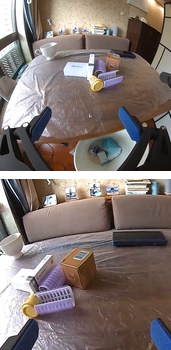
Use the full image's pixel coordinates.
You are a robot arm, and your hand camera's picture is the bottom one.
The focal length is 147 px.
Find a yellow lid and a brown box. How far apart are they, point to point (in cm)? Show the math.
Yellow lid: at (28, 309), depth: about 24.7 cm
Brown box: at (79, 269), depth: about 26.6 cm
Gap across the image: about 11.9 cm
Depth gap = 26.6 - 24.7 = 1.9 cm
Straight-line distance = sqrt(gap across the image^2 + depth gap^2) = sqrt(11.9^2 + 1.9^2) = 12.1 cm
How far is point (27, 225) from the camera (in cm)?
143.2
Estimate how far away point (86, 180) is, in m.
1.36
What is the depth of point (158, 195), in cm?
116.3
